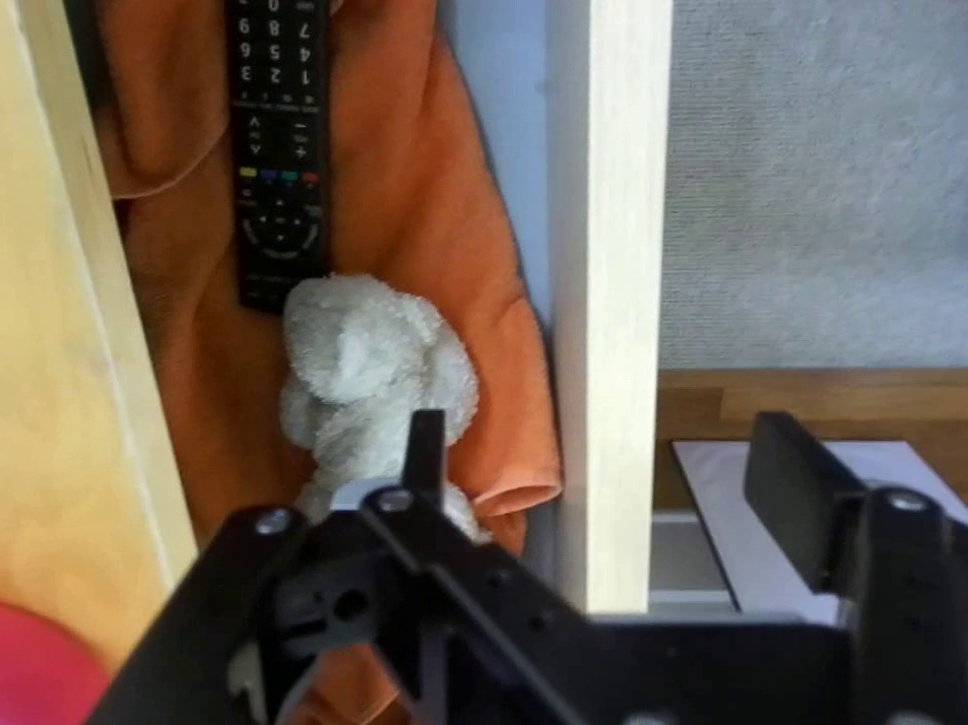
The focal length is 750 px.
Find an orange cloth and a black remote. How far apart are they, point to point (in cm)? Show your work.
Orange cloth: pixel (452, 204), depth ≈ 40.1 cm
Black remote: pixel (279, 152), depth ≈ 37.7 cm
Difference across the image ≈ 9.0 cm
Depth difference = 40.1 - 37.7 = 2.4 cm
Distance = sqrt(difference across the image^2 + depth difference^2) = sqrt(9.0^2 + 2.4^2) = 9.3 cm
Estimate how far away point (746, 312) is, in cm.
107.6
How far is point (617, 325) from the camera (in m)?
0.262
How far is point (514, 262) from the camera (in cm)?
41.5
